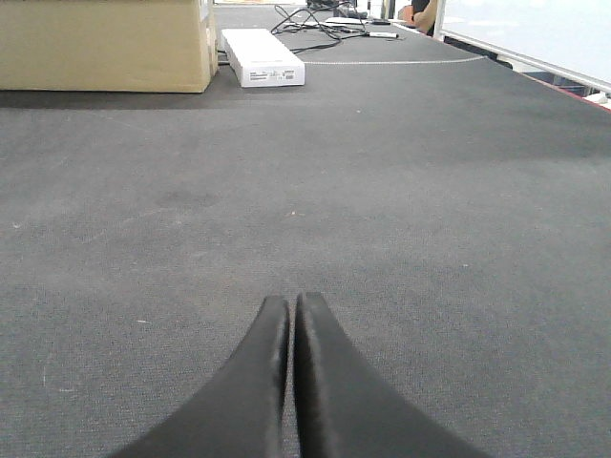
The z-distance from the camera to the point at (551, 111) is 87.9 cm.
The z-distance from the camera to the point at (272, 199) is 54.4 cm.
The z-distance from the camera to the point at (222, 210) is 52.0 cm.
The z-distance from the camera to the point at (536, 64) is 115.1 cm.
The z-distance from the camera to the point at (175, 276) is 41.0 cm.
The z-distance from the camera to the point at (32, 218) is 49.9 cm.
